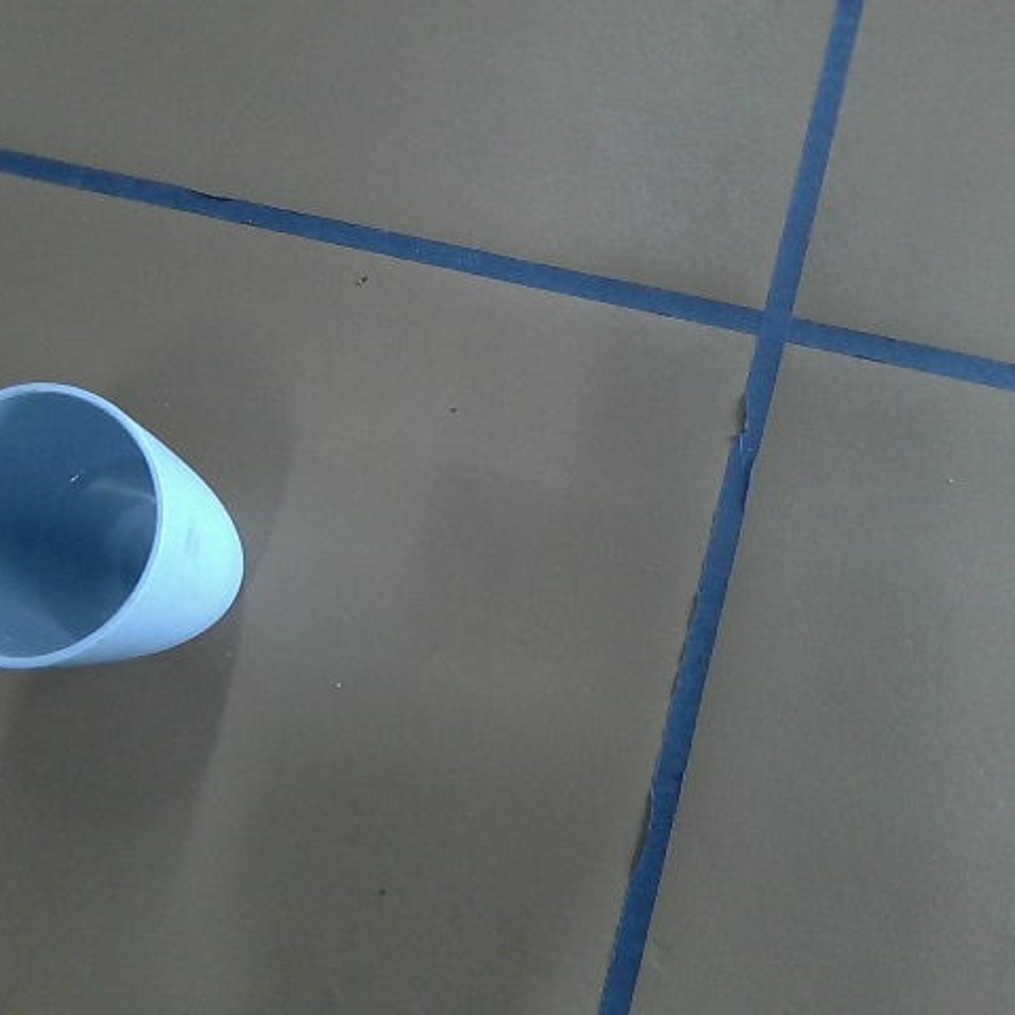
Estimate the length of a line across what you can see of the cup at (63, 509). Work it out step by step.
Physical span: about 7.9 cm
Edges: (49, 383), (80, 663)
Span in the image = sqrt((80 - 49)^2 + (663 - 383)^2) = 282 px
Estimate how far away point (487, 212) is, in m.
0.388
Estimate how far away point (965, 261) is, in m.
0.368
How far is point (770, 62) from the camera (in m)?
0.389
